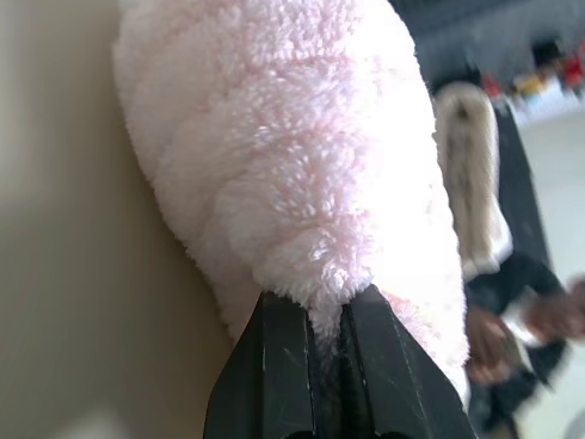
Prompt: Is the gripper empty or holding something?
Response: The gripper is holding part of a fluffy, pale pink cloth.

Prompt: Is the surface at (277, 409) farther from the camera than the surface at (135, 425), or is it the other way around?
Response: The surface at (135, 425).

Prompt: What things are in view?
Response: Fluffy pink cloth, black gripper, cream fluffy item, person's hands, blurry colourful items

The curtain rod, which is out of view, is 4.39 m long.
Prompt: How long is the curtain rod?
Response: The curtain rod is 4.39 m long.

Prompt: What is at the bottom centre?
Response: Black gripper fingers

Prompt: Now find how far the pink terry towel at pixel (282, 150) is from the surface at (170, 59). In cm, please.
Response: 2.5 centimeters.

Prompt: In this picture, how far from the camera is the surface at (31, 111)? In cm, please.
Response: 8.0 centimeters.

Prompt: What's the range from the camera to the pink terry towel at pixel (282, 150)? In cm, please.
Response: 7.6 centimeters.

